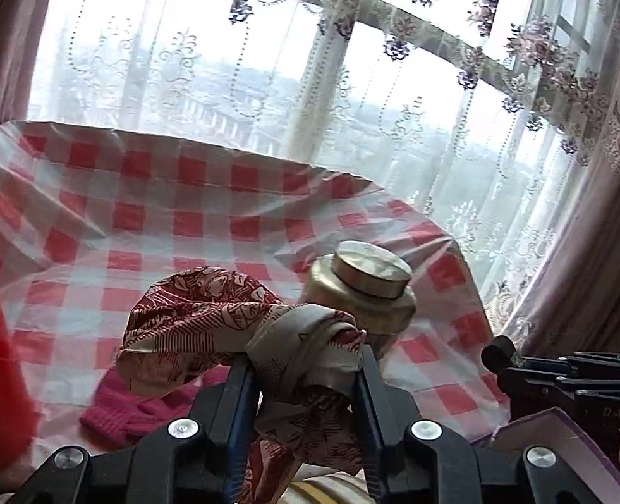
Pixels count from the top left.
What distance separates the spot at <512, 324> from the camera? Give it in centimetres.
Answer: 132.8
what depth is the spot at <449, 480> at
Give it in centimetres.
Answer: 6.2
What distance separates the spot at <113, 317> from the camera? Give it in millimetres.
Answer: 463
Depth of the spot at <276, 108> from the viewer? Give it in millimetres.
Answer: 828
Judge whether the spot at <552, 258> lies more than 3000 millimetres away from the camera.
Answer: No
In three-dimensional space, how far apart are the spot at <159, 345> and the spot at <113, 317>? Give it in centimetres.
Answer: 41.2
